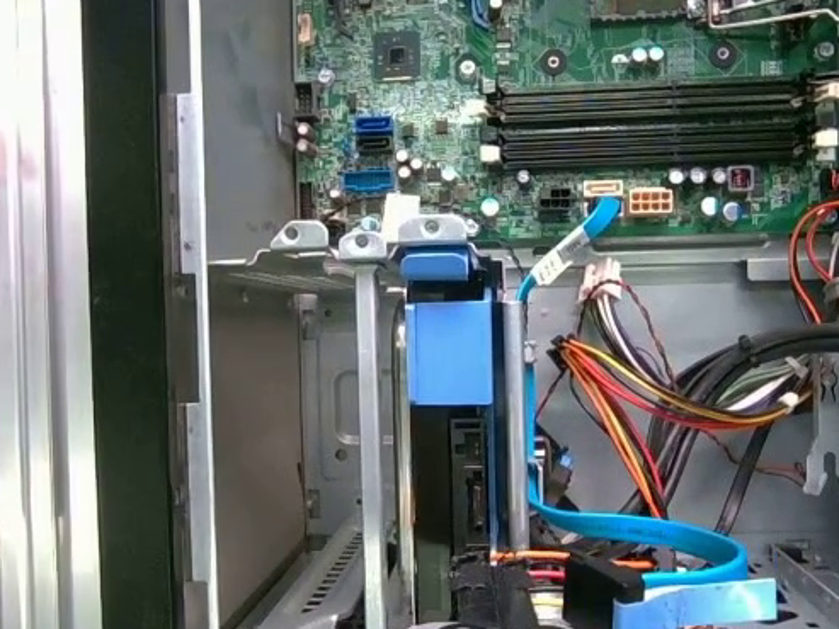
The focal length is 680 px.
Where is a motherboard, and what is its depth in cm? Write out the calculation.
Position in the image: (506, 72)
Edge pixels: (296, 81), (821, 81)
Span in pixels = 821 - 296 = 525 px
Physical span ≈ 23.2 cm
Depth = focal length * physical span / span in pixels = 680 * 23.2 / 525 = 30.0 cm
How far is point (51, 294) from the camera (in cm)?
34.6
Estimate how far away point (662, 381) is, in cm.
27.9
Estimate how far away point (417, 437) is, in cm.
17.6
